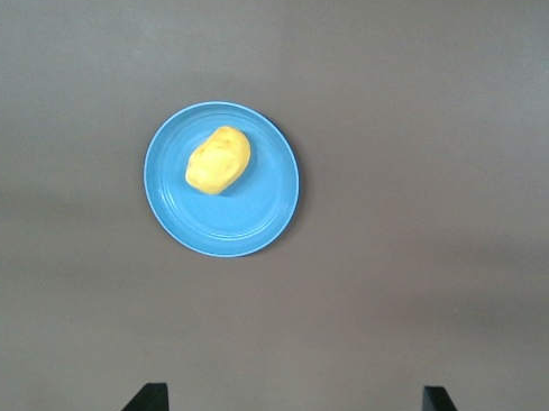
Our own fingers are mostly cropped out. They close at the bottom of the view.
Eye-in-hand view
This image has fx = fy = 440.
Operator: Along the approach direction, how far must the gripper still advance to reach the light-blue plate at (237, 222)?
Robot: 43.1 centimeters
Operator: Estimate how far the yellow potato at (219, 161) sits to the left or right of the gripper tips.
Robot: left by 11.7 centimeters
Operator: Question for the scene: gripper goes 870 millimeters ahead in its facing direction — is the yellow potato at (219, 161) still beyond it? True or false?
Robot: false
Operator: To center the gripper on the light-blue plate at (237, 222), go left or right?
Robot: left
